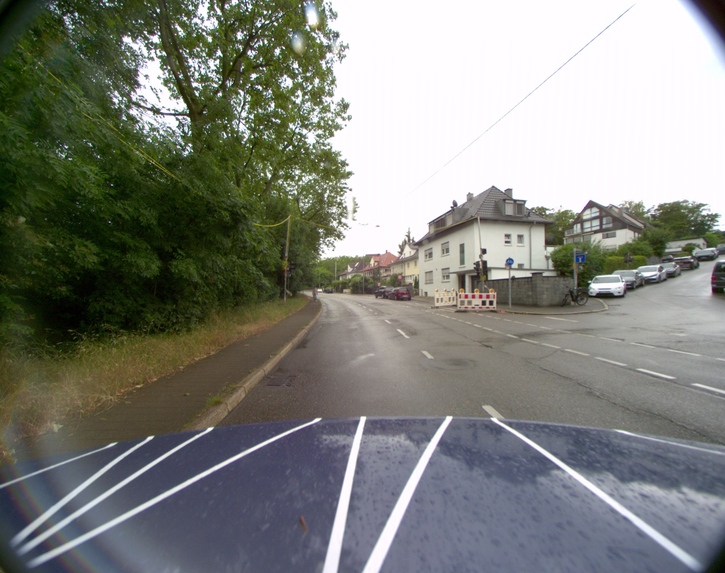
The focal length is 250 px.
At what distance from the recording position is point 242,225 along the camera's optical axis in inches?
226

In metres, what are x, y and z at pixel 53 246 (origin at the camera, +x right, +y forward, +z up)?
(-4.62, 3.79, 0.63)

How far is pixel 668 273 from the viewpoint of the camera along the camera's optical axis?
25895 millimetres

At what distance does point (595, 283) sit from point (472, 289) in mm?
8487

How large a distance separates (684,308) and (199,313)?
20902 millimetres

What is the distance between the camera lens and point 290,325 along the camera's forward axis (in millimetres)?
10633

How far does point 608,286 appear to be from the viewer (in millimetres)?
17328

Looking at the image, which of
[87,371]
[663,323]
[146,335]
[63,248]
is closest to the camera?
[87,371]

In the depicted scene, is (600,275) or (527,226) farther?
(527,226)

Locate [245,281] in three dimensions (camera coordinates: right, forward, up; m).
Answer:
(-5.21, 11.20, 0.36)

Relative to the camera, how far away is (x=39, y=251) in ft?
11.9

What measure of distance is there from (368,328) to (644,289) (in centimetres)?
2411

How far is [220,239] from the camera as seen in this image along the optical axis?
6075 mm

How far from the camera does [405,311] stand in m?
16.1

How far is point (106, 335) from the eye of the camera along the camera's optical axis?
538 cm

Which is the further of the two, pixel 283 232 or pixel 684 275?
pixel 684 275

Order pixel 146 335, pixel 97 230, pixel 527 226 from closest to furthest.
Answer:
pixel 97 230
pixel 146 335
pixel 527 226

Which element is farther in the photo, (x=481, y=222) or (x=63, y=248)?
(x=481, y=222)

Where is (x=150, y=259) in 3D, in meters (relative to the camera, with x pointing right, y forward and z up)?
(-4.52, 5.40, 0.63)

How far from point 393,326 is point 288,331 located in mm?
4221

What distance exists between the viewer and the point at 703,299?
14331 millimetres

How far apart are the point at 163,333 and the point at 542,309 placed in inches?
663

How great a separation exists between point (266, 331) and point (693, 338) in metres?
12.5
